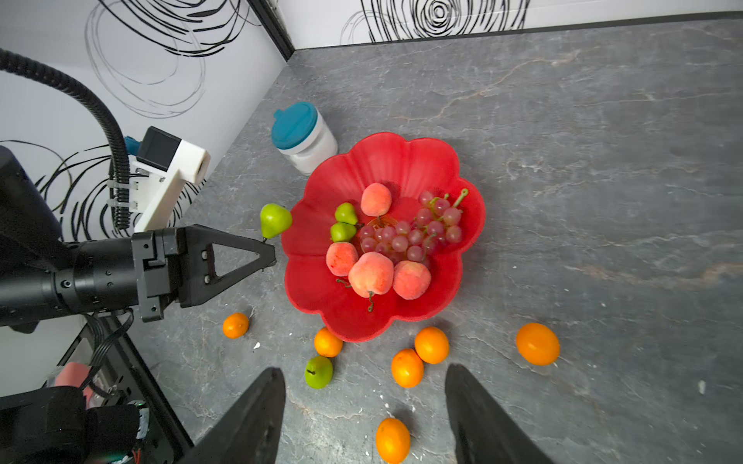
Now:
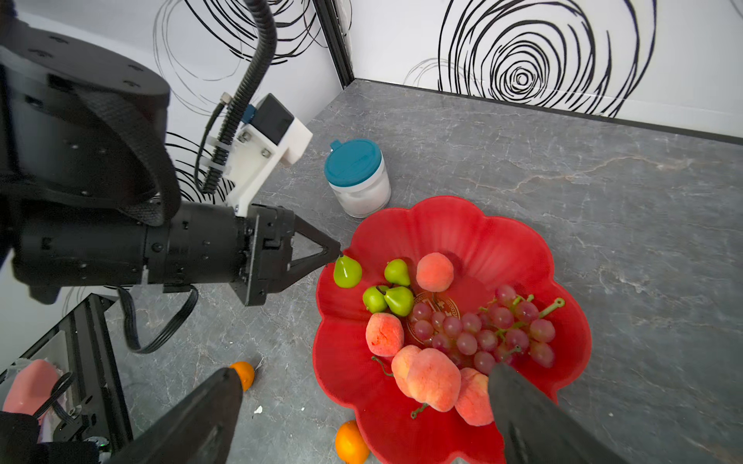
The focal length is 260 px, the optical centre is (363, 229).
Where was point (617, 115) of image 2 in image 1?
[524, 25]
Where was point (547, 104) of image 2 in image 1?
[466, 31]
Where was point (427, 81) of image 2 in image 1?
[359, 35]
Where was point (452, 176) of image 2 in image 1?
[388, 118]
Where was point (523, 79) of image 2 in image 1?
[439, 12]
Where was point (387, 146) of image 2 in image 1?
[331, 106]
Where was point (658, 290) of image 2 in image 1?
[550, 165]
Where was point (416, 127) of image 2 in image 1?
[353, 82]
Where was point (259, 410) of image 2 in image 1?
[257, 345]
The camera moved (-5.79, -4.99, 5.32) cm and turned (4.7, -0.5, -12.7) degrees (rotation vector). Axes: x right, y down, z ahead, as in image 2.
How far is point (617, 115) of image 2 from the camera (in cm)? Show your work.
In image 1: (524, 25)
Lens distortion: small, but non-square pixels can throw off triangulation
Depth ≈ 39.4 cm
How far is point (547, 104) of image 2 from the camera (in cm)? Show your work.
In image 1: (466, 31)
Lens distortion: small, but non-square pixels can throw off triangulation
Depth ≈ 44.9 cm
